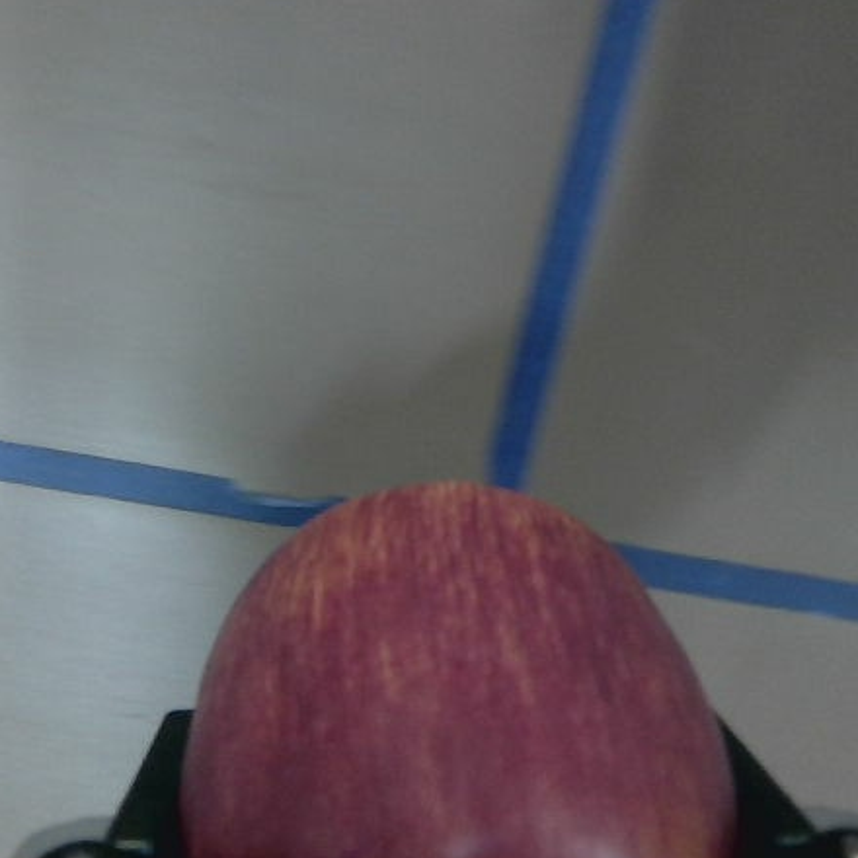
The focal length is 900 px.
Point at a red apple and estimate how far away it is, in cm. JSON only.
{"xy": [447, 689], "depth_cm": 10.9}
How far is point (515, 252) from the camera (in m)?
0.195
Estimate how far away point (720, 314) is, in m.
0.198
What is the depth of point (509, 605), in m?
0.119
